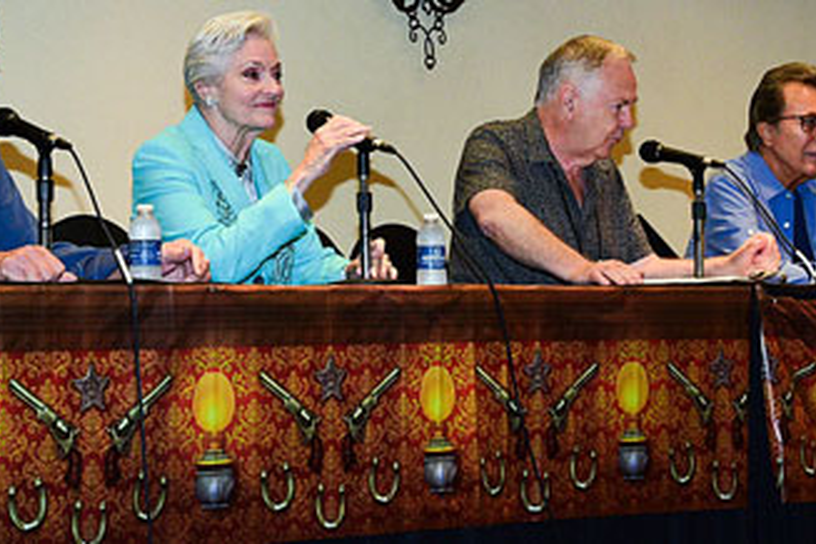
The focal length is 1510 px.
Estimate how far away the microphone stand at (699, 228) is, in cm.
338.7
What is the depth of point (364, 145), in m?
3.091
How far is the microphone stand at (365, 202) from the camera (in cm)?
297.1
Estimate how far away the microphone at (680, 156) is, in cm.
343.2
